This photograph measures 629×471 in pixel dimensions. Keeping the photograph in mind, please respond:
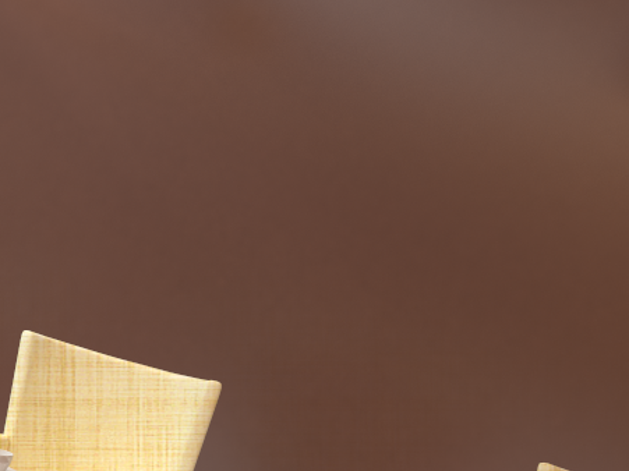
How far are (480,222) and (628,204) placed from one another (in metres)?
0.53

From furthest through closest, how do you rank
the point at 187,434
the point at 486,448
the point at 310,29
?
1. the point at 310,29
2. the point at 486,448
3. the point at 187,434

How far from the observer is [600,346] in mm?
4508

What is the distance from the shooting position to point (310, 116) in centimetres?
497

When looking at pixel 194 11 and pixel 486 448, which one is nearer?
pixel 486 448

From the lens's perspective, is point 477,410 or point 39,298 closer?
point 477,410

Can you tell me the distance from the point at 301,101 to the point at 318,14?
351 millimetres

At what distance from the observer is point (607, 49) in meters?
4.61

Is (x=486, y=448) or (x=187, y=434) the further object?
(x=486, y=448)

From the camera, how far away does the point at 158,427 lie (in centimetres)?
394

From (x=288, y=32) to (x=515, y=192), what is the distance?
113 centimetres

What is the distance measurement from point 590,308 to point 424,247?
654 mm

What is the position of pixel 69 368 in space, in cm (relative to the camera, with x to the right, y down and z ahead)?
(-81, 44, 403)

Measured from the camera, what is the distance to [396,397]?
4.75m

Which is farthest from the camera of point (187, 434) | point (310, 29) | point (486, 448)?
point (310, 29)

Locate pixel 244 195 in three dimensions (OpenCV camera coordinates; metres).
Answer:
(-0.28, -0.16, 5.02)

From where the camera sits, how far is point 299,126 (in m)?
4.98

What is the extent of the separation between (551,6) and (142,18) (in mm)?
1672

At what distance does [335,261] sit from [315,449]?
2.43 ft

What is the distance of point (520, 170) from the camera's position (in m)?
4.68

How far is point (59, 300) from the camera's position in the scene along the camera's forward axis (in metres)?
5.20

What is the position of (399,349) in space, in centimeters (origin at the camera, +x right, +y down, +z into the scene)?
(32, 44, 477)

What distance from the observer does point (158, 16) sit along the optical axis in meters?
5.18
